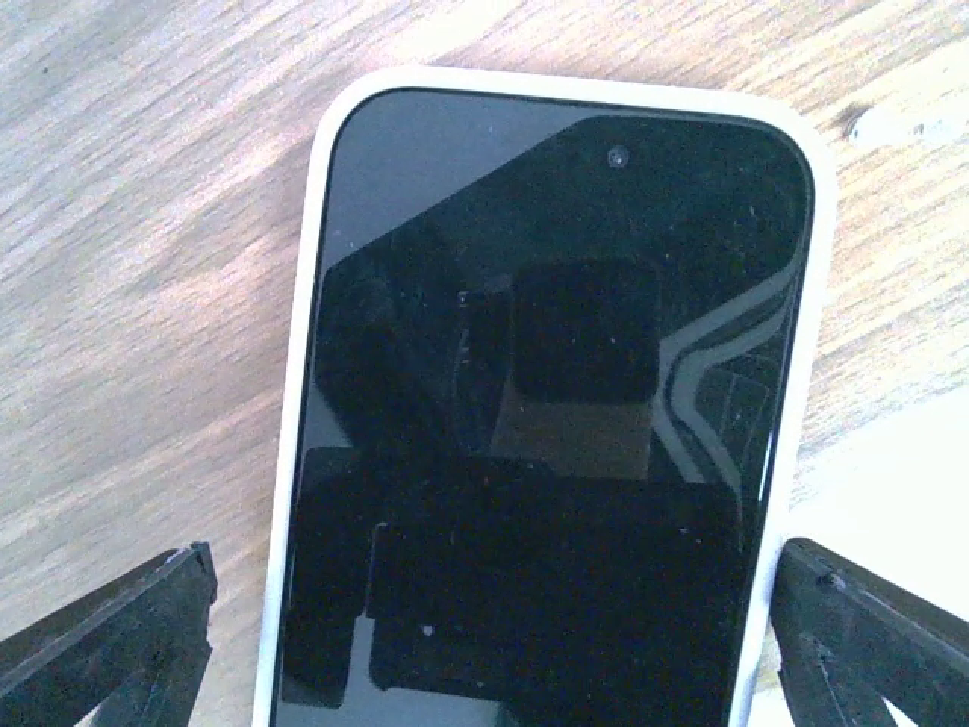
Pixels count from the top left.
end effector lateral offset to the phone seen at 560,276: right: 11 mm
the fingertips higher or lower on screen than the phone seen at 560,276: lower
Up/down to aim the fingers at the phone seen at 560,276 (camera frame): up
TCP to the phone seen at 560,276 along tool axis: 15 mm
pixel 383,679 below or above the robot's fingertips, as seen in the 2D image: below
